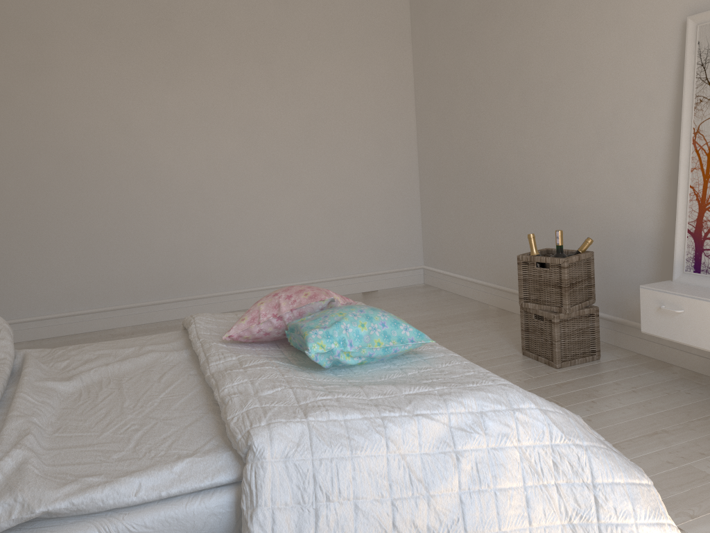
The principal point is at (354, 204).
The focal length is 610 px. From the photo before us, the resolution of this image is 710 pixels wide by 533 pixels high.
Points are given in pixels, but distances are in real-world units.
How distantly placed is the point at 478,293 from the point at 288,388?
325cm

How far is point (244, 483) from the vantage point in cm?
115

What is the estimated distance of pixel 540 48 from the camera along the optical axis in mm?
3646

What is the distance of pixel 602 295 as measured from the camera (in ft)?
11.0

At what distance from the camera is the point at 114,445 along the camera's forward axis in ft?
4.29

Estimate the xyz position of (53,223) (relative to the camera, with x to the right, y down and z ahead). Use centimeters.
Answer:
(-205, 13, 416)

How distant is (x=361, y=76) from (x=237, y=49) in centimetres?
102

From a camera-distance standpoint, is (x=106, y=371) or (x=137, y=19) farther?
(x=137, y=19)

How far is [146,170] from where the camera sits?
4.37 meters

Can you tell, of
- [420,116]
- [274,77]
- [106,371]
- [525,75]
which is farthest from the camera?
[420,116]

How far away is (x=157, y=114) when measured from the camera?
14.4 ft

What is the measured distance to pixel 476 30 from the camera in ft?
13.9

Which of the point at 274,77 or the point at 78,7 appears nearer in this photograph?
the point at 78,7

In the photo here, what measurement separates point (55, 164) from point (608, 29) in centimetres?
354

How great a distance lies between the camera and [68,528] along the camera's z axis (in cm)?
109

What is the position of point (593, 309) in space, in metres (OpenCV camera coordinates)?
(1.19, 0.52, 3.04)

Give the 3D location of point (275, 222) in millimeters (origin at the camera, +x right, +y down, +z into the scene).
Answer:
(-616, 136, 4743)

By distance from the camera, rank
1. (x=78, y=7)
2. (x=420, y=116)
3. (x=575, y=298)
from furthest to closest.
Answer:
(x=420, y=116) → (x=78, y=7) → (x=575, y=298)

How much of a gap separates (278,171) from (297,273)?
815 millimetres

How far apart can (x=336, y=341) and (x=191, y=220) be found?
3.12 metres

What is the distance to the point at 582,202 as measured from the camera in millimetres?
3429

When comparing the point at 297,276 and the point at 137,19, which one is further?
the point at 297,276

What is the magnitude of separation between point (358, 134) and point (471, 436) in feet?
12.5
